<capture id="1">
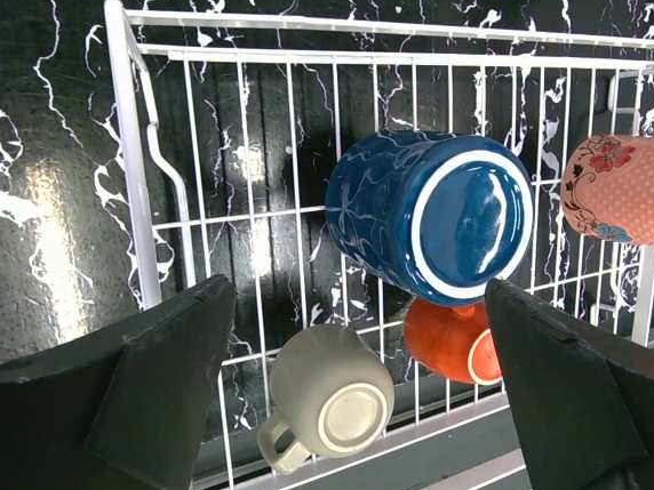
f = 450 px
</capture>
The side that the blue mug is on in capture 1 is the right.
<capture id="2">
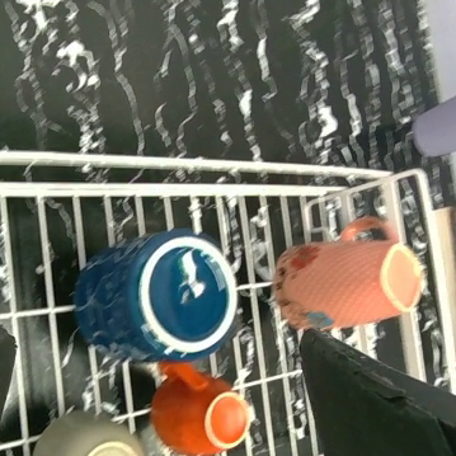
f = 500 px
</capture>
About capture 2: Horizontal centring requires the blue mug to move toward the right.
